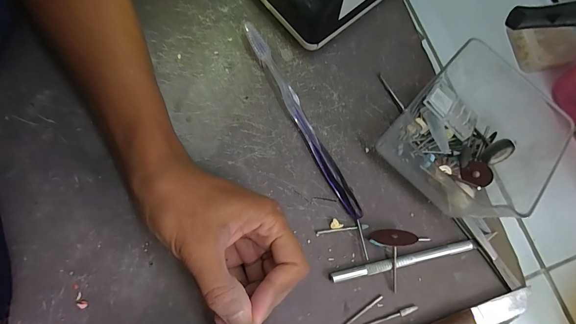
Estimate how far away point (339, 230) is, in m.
0.24
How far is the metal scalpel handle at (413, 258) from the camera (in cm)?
24.0
